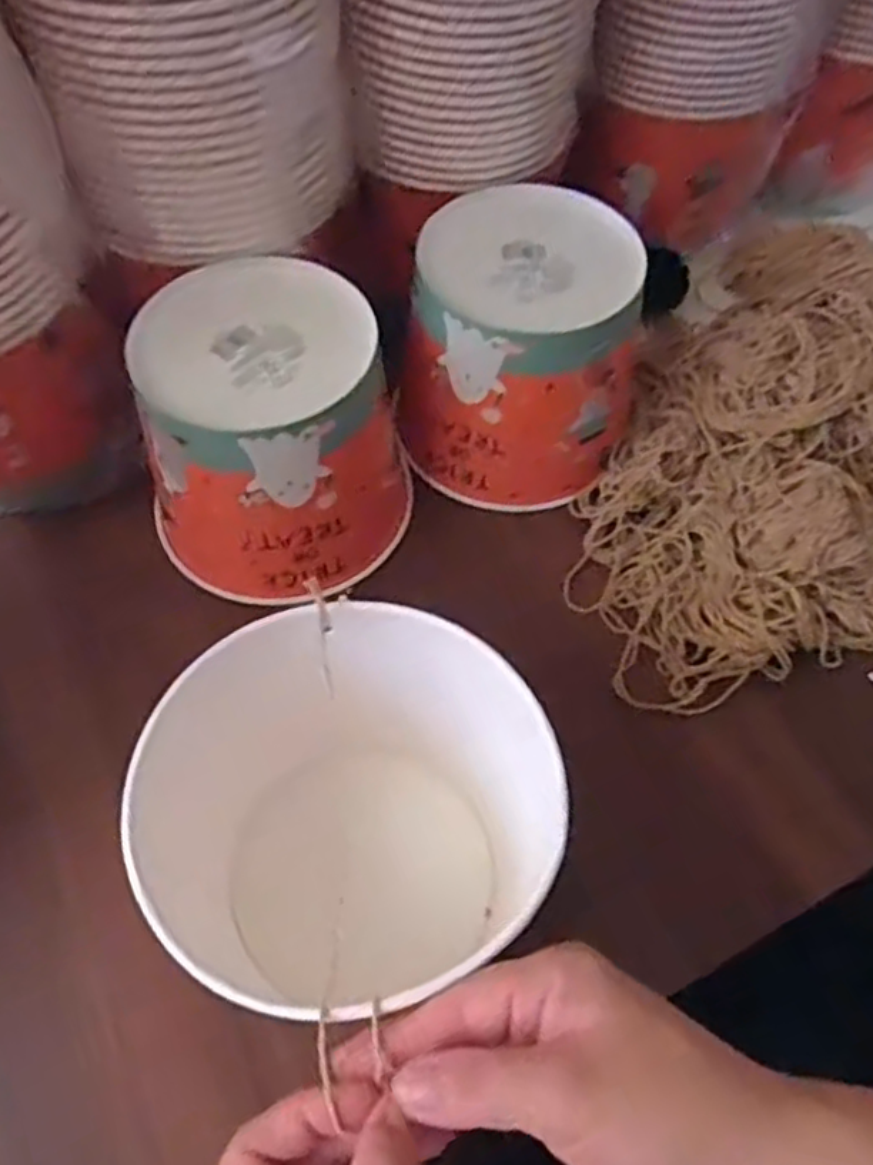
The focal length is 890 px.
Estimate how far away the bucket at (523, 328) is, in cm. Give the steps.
Endpoints: (521, 183), (521, 512)
Actual size ≈ 20.2 cm
Apparent size = 512 − 183 = 329 px
Depth = focal length × actual size / apparent size = 890 × 20.2 / 329 = 54.6 cm
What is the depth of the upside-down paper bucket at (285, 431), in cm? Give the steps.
Endpoints: (235, 260), (303, 602)
Actual size ≈ 20.0 cm
Apparent size = √((303 − 235)² + (602 − 260)²) = 349 px
Depth = focal length × actual size / apparent size = 890 × 20.0 / 349 = 51.0 cm
